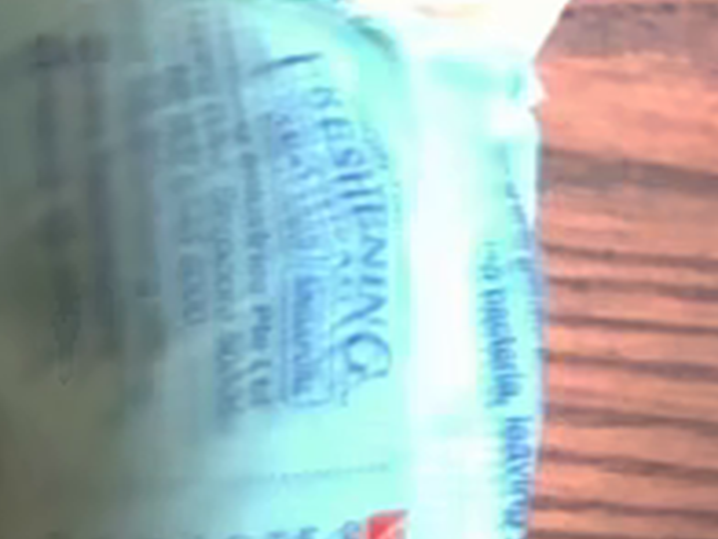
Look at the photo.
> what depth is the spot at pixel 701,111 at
Depth: 155 mm.
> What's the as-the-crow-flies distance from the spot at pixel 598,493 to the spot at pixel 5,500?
Around 111 mm, point to point.
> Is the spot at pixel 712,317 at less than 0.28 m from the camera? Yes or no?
yes
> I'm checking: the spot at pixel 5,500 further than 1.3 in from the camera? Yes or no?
yes
